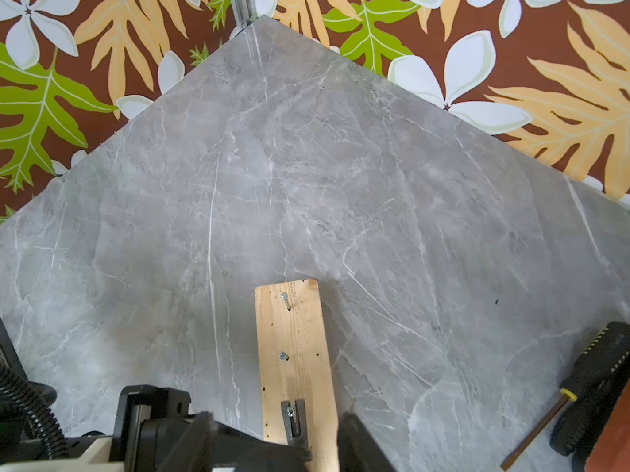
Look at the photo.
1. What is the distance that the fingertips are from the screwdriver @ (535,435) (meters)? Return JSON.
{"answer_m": 0.359}
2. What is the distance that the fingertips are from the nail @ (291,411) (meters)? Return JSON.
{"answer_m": 0.231}
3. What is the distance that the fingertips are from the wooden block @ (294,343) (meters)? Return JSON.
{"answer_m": 0.245}
